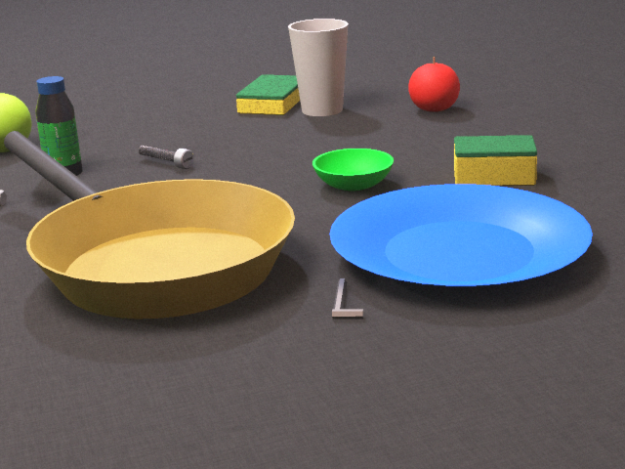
Question: How far into the scene is the pan at (x=154, y=240), counting from the camera? I need it in cm. Reply in plain English.
Answer: The pan at (x=154, y=240) sits 104.5 centimeters from the camera.

Question: distance from camera to the bottle at (x=58, y=124)? I need it in cm. Reply in plain English.
Answer: In this image, the depth of the bottle at (x=58, y=124) is roughly 121.4 centimeters.

Question: Can you tell how far the bowl at (x=353, y=165) is from the camera? I need it in cm. Reply in plain English.
Answer: As far as I can tell, the bowl at (x=353, y=165) is 119.8 centimeters from the camera.

Question: Less than 200 centimeters between the lens and the spot at (x=252, y=221)? Reply YES or NO.
Answer: YES

Question: Can you estimate how far the spot at (x=448, y=167) is from the bowl at (x=353, y=165)? I need it in cm. Reply in plain English.
Answer: A string stretched from the bowl at (x=353, y=165) to the spot at (x=448, y=167) would measure 10.9 centimeters.

Question: Distance, the spot at (x=134, y=234) to the pan at (x=154, y=240)? I need it in cm. Reply in plain English.
Answer: The segment joining the spot at (x=134, y=234) and the pan at (x=154, y=240) has a length of 3.0 centimeters.

Question: From the viewpoint of this shot, is the spot at (x=493, y=230) under 200 centimeters away? Reply YES or NO.
Answer: YES

Question: What is the distance between the camera and the spot at (x=482, y=153)? I need it in cm. Reply in plain English.
Answer: The range from the camera to the spot at (x=482, y=153) is 113.1 centimeters.

